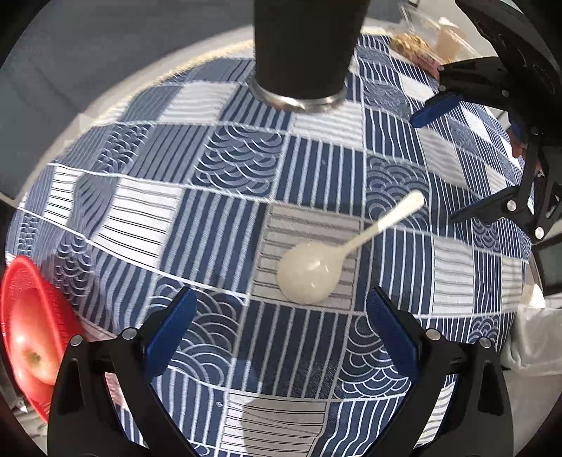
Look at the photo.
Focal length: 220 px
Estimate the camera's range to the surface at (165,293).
roughly 13.5 cm
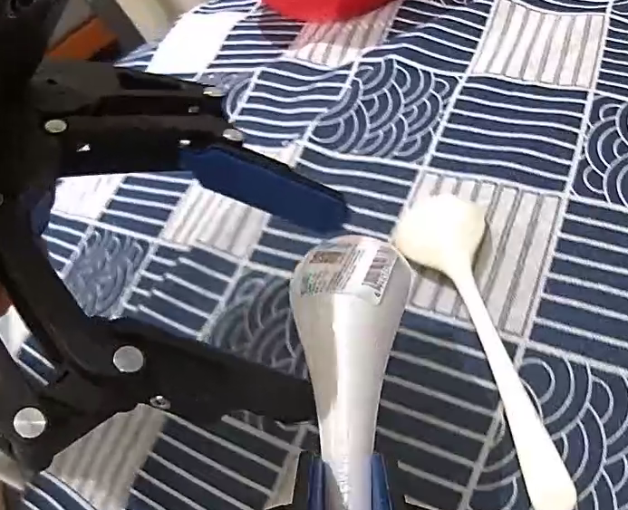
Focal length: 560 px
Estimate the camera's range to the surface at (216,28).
roughly 44.4 cm
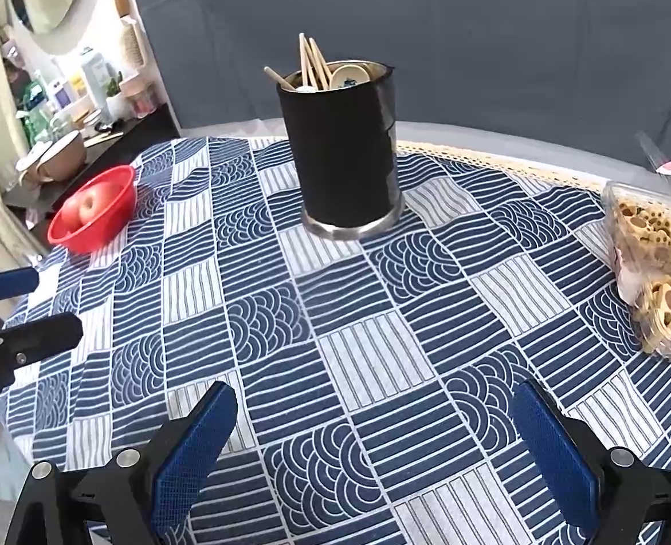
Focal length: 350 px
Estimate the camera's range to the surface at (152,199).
roughly 49.4 cm
